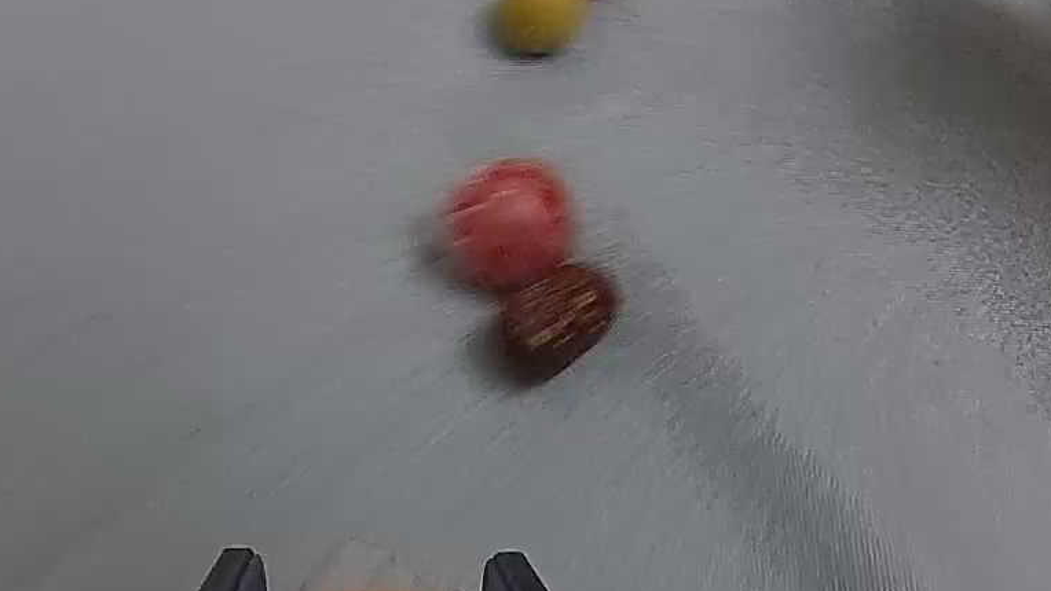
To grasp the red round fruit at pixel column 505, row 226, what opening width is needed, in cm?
approximately 3.0cm

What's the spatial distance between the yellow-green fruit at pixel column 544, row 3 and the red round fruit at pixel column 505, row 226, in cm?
approximately 9.2cm

